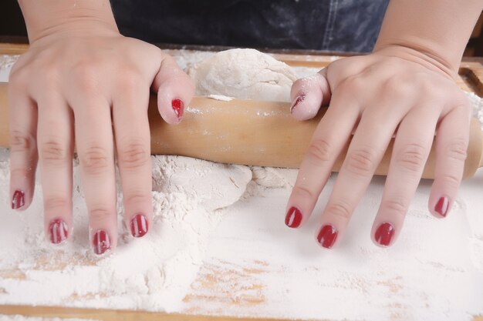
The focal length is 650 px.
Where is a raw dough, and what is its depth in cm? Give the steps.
Pixel: (244, 75)
Edge pixels: (187, 71), (295, 79)
Apparent size = sqrt((295 - 187)^2 + (79 - 71)^2) = 108 px
Physical size ≈ 7.5 cm
Distance = focal length * physical size / apparent size = 650 * 7.5 / 108 = 45.1 cm
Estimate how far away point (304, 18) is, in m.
0.58
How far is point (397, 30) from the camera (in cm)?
42.9
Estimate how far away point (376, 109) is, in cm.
37.4
